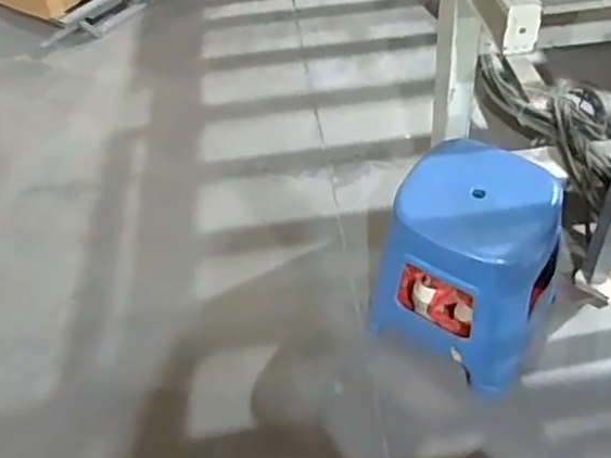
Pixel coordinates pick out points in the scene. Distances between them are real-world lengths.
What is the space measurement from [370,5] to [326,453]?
1515 mm

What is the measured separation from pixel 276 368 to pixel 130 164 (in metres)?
0.698

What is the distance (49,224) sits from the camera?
1602 millimetres

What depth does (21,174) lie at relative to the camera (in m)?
1.714

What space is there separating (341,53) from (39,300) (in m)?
1.050

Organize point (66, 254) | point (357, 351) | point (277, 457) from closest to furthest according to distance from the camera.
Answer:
point (277, 457), point (357, 351), point (66, 254)

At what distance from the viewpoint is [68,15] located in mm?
2103

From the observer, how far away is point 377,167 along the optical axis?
1.606m

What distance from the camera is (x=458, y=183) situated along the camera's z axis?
1160 mm

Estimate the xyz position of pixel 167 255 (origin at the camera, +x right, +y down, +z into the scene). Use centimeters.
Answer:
(-30.8, 5.1, 152.6)

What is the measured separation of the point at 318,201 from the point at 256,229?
162 millimetres

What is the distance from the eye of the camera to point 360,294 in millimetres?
1436

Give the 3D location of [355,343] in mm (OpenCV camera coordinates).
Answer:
(100, 216, 1351)

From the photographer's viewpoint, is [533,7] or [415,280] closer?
[533,7]

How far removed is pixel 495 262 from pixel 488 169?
0.615 feet

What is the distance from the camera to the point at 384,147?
1.666 meters

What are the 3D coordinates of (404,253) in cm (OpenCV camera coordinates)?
(17.2, 3.7, 116.0)

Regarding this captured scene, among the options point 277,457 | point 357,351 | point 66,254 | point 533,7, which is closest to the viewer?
point 533,7

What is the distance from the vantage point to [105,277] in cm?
150.6

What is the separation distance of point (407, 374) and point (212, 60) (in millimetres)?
1144

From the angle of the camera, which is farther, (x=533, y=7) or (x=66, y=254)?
(x=66, y=254)

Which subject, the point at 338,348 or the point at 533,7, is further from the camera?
the point at 338,348

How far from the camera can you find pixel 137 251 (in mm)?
1536
